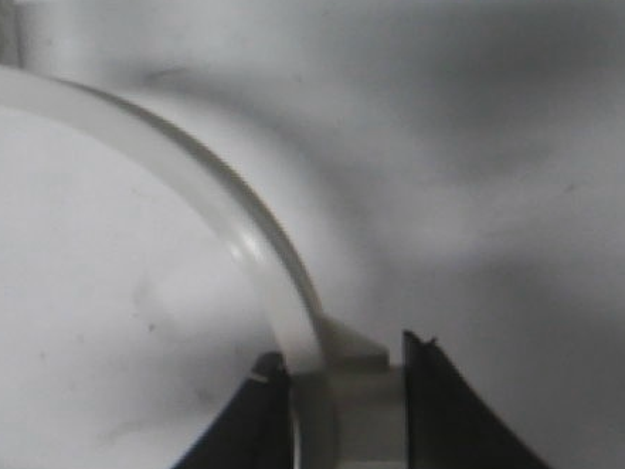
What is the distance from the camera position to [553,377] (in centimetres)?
15.9

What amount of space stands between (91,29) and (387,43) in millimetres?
66

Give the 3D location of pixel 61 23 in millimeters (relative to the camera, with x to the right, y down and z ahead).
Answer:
(-56, -47, 157)

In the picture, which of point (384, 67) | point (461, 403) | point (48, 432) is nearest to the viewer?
point (461, 403)

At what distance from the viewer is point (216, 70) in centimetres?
15.6

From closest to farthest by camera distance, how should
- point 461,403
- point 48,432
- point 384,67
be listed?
point 461,403
point 384,67
point 48,432

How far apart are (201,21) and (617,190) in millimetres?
99

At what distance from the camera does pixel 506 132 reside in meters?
0.151

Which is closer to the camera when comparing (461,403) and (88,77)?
(461,403)

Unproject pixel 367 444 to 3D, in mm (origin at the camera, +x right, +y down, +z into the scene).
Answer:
(9, 32, 108)

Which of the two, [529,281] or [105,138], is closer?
[105,138]

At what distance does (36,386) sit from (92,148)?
0.195 ft

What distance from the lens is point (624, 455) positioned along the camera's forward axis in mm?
161

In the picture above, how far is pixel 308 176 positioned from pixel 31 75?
6.7cm

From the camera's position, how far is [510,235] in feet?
0.509

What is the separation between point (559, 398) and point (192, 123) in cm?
10.5

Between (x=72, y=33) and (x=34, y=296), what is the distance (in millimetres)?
62

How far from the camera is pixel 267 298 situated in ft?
0.350

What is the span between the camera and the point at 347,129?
0.509ft

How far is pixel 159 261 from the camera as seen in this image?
16.4 centimetres

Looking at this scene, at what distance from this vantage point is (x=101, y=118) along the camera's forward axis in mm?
105

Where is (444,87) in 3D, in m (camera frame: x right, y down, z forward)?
(0.029, -0.032, 0.151)

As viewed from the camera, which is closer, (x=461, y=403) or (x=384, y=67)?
(x=461, y=403)
